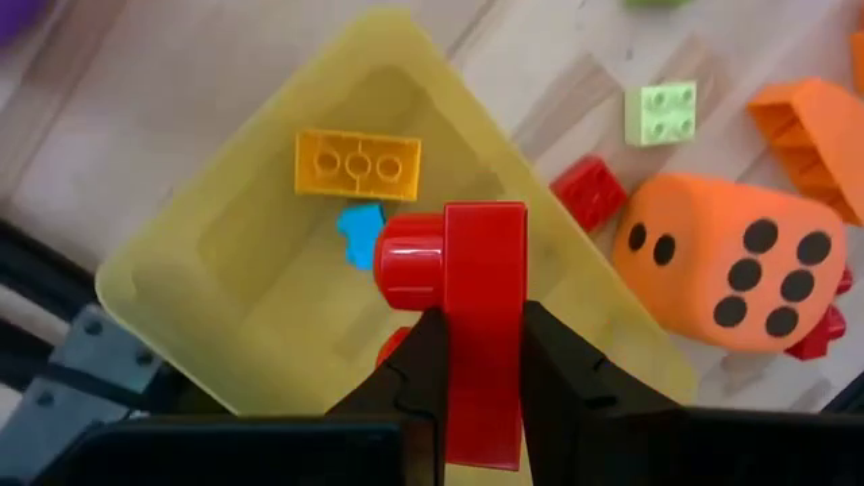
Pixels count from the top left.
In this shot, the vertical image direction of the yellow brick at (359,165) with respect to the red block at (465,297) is up.
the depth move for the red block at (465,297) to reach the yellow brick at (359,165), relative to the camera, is farther
